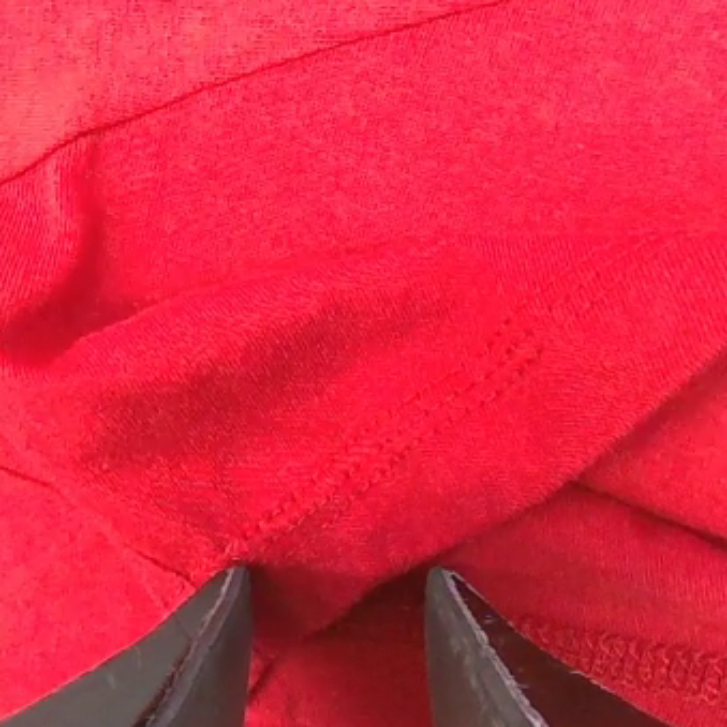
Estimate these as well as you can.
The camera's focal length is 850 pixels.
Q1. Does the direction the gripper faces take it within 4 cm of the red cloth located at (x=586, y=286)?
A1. no

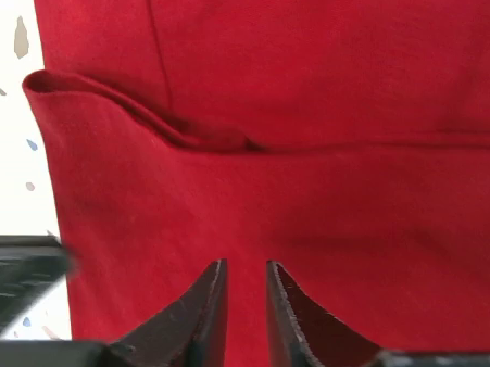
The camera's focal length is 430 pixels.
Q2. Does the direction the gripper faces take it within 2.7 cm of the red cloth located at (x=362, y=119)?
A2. no

